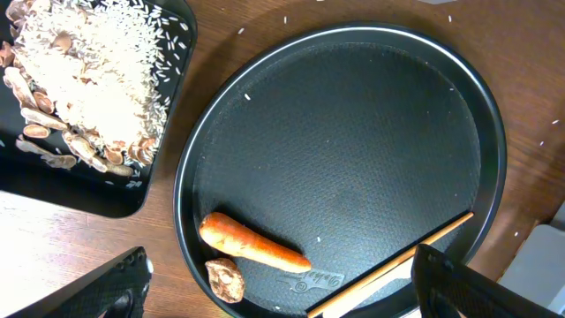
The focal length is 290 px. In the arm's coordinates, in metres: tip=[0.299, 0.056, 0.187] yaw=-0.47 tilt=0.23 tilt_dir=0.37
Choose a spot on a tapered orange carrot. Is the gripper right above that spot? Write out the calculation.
Tapered orange carrot: pixel (226, 235)
Where the gripper would land: (251, 138)
Gap right in the image ≈ -0.028 m
Gap up in the image ≈ -0.089 m
Image right, in the arm's axes = (cos(yaw), sin(yaw)) = (cos(-0.47), sin(-0.47)) = (0.892, -0.453)
Image up, in the arm's axes = (-sin(yaw), cos(yaw)) = (0.453, 0.892)
Move = gap right × image right + gap up × image up = -0.028 × (0.892, -0.453) + (-0.089) × (0.453, 0.892) = (-0.065, -0.067) m
Goal = tip + move = (0.299, 0.056) + (-0.065, -0.067) = (0.234, -0.011) m
Length of the move = √((-0.065)² + (-0.067)²) = 0.093 m
Lined up (within 0.02 m)? 0.093 ≥ 0.02, so no
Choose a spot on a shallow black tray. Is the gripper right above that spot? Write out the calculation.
Shallow black tray: pixel (356, 154)
Where the gripper would land: (251, 138)
Gap right in the image ≈ 0.110 m
Gap up in the image ≈ -0.020 m
Image right, in the arm's axes = (cos(yaw), sin(yaw)) = (cos(-0.47), sin(-0.47)) = (0.892, -0.453)
Image up, in the arm's axes = (-sin(yaw), cos(yaw)) = (0.453, 0.892)
Move = gap right × image right + gap up × image up = 0.110 × (0.892, -0.453) + (-0.020) × (0.453, 0.892) = (0.089, -0.068) m
Goal = tip + move = (0.299, 0.056) + (0.089, -0.068) = (0.388, -0.012) m
Length of the move = √(0.089² + (-0.068)²) = 0.112 m
Lined up (within 0.02 m)? 0.112 ≥ 0.02, so no
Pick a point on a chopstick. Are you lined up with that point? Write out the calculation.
Chopstick: pixel (344, 295)
Where the gripper would land: (251, 138)
Gap right in the image ≈ 0.111 m
Gap up in the image ≈ -0.203 m
Image right, in the arm's axes = (cos(yaw), sin(yaw)) = (cos(-0.47), sin(-0.47)) = (0.892, -0.453)
Image up, in the arm's axes = (-sin(yaw), cos(yaw)) = (0.453, 0.892)
Move = gap right × image right + gap up × image up = 0.111 × (0.892, -0.453) + (-0.203) × (0.453, 0.892) = (0.007, -0.231) m
Goal = tip + move = (0.299, 0.056) + (0.007, -0.231) = (0.306, -0.175) m
Length of the move = √(0.007² + (-0.231)²) = 0.231 m
Lined up (within 0.02 m)? 0.231 ≥ 0.02, so no
